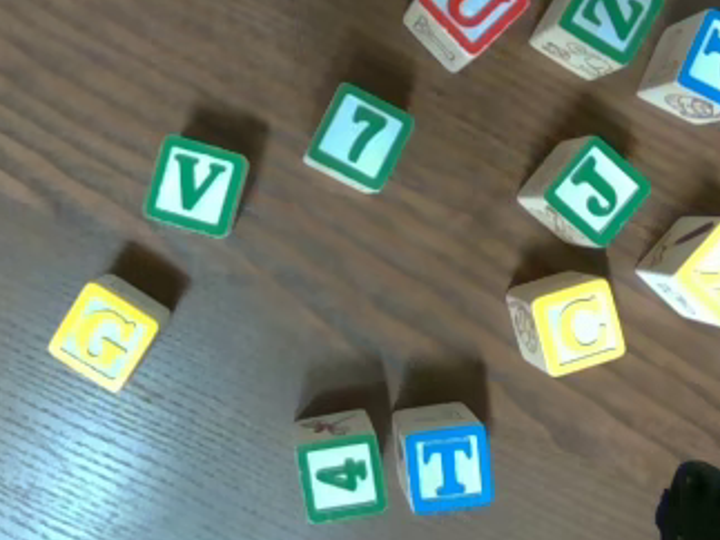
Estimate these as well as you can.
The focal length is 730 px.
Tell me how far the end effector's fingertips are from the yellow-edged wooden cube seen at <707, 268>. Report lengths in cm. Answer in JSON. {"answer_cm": 22.7}
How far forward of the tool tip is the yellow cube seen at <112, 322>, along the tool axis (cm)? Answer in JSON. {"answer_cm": 14.9}
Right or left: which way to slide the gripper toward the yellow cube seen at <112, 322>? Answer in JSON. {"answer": "left"}
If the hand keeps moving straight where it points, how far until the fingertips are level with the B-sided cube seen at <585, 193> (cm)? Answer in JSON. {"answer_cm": 17.2}
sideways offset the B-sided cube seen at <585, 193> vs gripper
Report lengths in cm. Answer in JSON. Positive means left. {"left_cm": -10.3}
